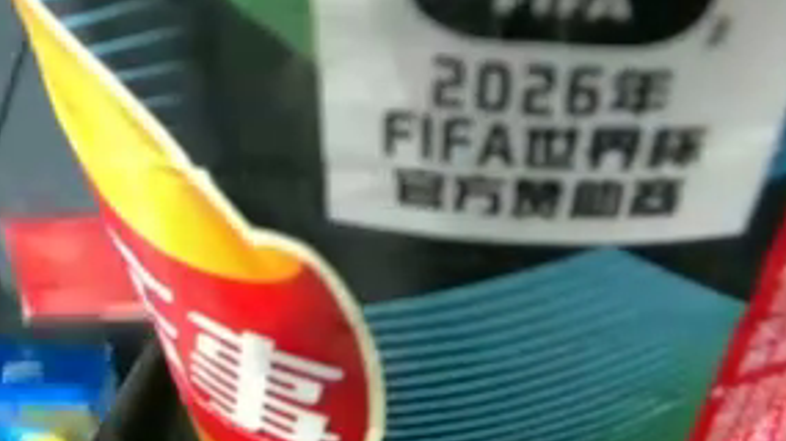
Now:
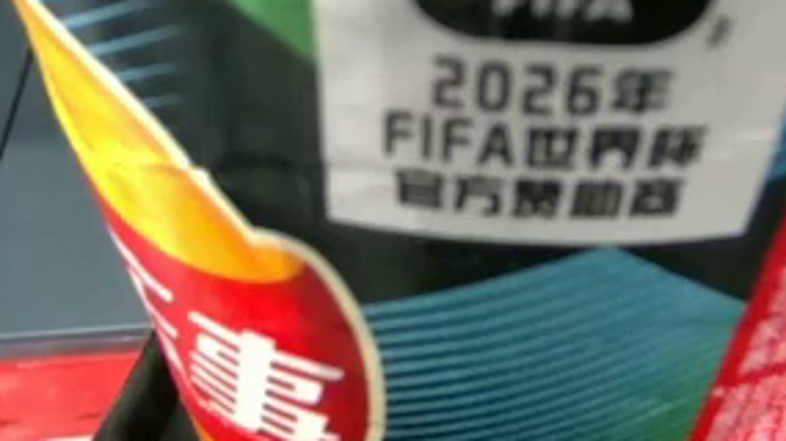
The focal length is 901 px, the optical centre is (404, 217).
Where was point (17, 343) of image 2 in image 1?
[56, 199]
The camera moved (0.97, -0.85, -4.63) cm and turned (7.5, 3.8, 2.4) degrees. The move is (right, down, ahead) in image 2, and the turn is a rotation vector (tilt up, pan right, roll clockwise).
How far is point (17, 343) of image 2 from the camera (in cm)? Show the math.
Match in image 1: (56, 199)
Lens distortion: small
Without the rotation = (56, 199) rotated by (-7.5, -3.8, -2.4) degrees = (-15, 335)
Disparity in x = -15 − 17 = -32 px
Pixels from centre = -15 − 404 = -419 px
Depth = (focal length × move right − pixels from centre × move ahead) / disparity = (901 × 0.97 − (-419) × (-4.63)) / (-32) = (873.97 − 1939.97) / (-32) = -1066 / (-32) = 33.3 cm
